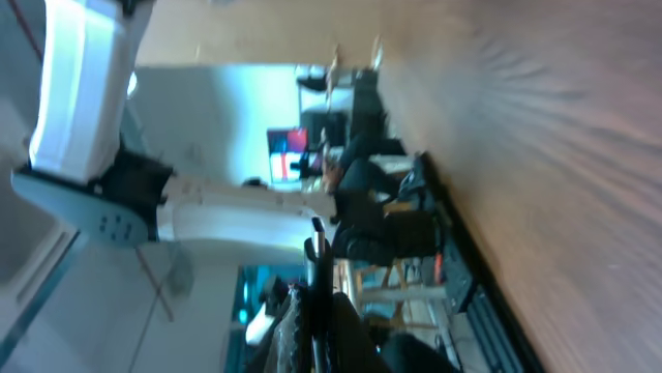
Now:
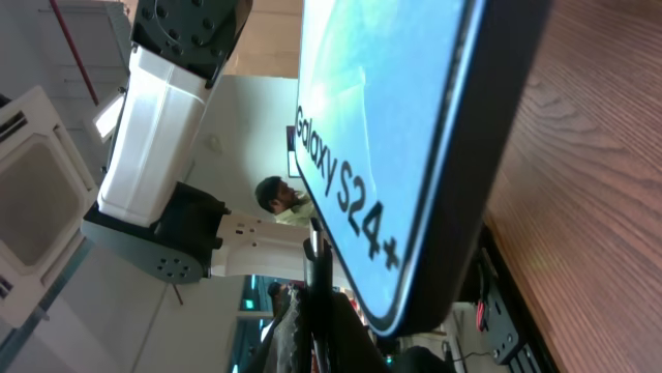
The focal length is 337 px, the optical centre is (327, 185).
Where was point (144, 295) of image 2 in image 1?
[131, 311]
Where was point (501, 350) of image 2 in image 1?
[457, 297]
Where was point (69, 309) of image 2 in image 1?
[51, 329]
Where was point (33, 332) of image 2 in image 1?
[11, 356]
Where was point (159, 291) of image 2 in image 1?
[148, 306]
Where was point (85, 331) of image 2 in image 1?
[69, 350]
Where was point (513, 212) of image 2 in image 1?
[462, 160]
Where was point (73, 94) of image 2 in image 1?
hidden
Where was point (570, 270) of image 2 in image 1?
[512, 202]
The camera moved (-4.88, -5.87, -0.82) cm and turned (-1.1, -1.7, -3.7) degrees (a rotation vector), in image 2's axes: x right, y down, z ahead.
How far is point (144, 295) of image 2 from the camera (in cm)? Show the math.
In image 1: (131, 311)
Lens distortion: small
Without the rotation = (131, 311) rotated by (1.1, 1.7, 3.7) degrees = (138, 289)
Shift in x = 138 - 144 = -6 px, too small to triangulate
Estimated depth ≈ 311.2 cm
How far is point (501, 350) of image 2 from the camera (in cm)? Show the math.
In image 1: (457, 297)
Lens distortion: small
Without the rotation = (457, 297) rotated by (1.1, 1.7, 3.7) degrees = (460, 300)
Shift in y = 300 - 350 = -50 px
Pixels from centre = 300 - 185 = 115 px
Depth = (focal length * move down - pixels from centre * move ahead) / shift = (337 * (-5.87) - 115 * (-0.82)) / (-50) = (-1978.19 - (-94.3)) / (-50) = -1883.89 / (-50) = 37.7 cm
